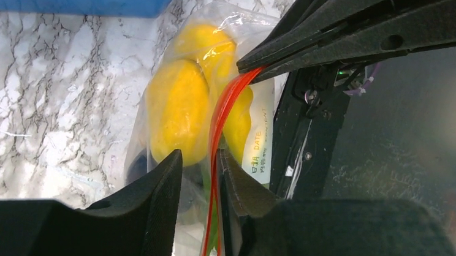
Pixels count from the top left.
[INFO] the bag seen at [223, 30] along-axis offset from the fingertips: 0.105m
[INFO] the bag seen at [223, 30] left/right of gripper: right
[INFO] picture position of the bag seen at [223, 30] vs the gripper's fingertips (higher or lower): higher
